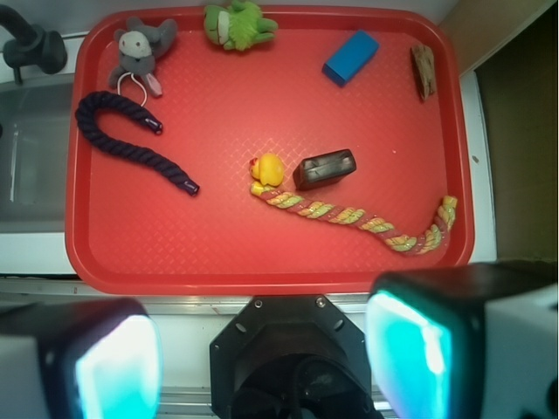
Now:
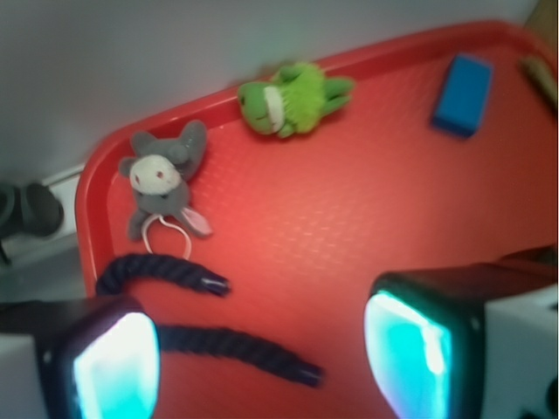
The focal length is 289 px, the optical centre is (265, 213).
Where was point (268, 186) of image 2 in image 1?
[206, 77]
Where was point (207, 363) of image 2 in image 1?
[135, 170]
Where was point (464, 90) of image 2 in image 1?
[352, 54]
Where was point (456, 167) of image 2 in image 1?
[328, 101]
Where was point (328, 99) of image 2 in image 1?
[259, 31]
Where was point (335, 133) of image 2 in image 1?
[261, 58]
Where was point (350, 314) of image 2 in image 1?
[229, 165]
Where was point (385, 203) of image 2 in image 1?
[275, 109]
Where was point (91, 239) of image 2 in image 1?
[83, 77]
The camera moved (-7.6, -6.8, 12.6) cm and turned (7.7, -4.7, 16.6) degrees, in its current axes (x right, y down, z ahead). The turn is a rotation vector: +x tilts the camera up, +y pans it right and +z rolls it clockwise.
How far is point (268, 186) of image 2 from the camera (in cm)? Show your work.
In image 1: (206, 77)
Lens distortion: small
With the camera's turn undone = (206, 77) rotated by (-7.7, 4.7, -16.6) degrees = (204, 141)
Disparity in x = 204 - 268 = -64 px
Pixels from centre = 204 - 265 = -61 px
Depth = (focal length * move right - pixels from centre * move ahead) / disparity = (289 * (-7.6) - (-61) * 12.6) / (-64) = (-2196.4 - (-768.6)) / (-64) = -1427.8 / (-64) = 22.3 cm
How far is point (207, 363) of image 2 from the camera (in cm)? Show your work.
In image 1: (135, 170)
Lens distortion: small
With the camera's turn undone = (135, 170) rotated by (-7.7, 4.7, -16.6) degrees = (161, 243)
Disparity in y = 243 - 363 = -120 px
Pixels from centre = 243 - 213 = 30 px
Depth = (focal length * move down - pixels from centre * move ahead) / disparity = (289 * (-6.8) - 30 * 12.6) / (-120) = (-1965.2 - 378) / (-120) = -2343.2 / (-120) = 19.5 cm
